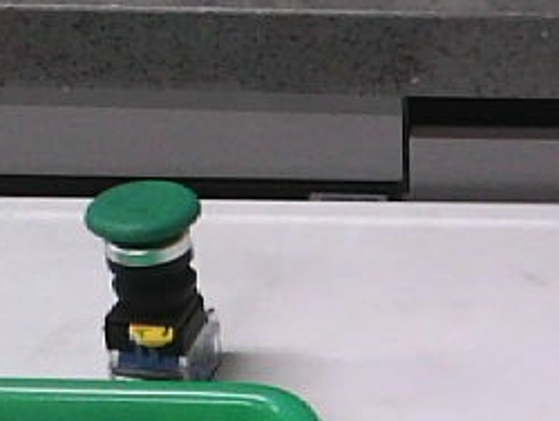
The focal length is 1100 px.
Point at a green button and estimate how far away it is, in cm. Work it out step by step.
Location: (150, 211)
Opposite edges: (86, 212), (200, 212)
Size in pixels = 200 - 86 = 114 px
True size ≈ 3.8 cm
Distance = focal length · true size / size in pixels = 1100 · 3.8 / 114 = 36.7 cm
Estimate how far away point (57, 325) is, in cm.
45.4
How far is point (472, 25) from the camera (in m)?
0.49
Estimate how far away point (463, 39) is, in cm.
49.4
